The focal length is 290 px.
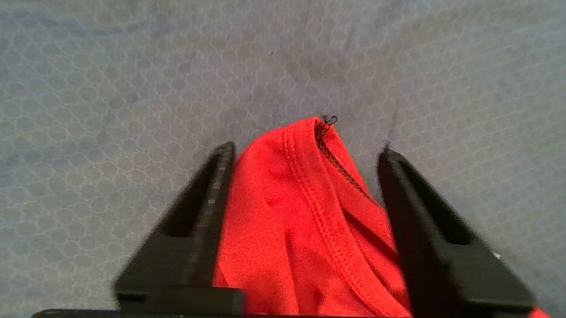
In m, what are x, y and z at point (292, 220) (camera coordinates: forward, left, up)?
(0.133, -0.004, -0.026)

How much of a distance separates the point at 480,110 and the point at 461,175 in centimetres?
3.9

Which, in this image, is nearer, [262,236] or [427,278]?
[427,278]

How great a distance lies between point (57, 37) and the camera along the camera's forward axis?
5.13 inches

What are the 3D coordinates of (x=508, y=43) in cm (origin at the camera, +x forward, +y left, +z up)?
(16.3, -12.9, 7.0)

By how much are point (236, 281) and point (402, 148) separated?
0.109 m

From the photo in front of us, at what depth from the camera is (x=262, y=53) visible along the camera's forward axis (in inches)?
5.80

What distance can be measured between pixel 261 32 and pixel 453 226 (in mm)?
123

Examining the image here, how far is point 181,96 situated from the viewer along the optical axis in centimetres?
14.1

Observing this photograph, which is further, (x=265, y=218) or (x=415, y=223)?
(x=265, y=218)

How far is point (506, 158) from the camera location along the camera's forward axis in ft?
0.538

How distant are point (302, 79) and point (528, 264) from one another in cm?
16.8

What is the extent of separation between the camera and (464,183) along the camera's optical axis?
15.9cm

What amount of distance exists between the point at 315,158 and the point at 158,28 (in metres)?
0.099

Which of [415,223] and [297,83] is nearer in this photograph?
[415,223]

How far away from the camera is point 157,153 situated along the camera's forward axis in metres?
0.139

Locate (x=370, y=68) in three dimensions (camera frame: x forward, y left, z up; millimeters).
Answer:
(154, -47, 51)

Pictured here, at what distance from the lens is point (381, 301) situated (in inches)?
5.42

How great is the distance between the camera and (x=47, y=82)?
13.0 centimetres

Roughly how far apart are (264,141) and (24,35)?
119 mm

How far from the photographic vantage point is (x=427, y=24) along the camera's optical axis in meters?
0.153
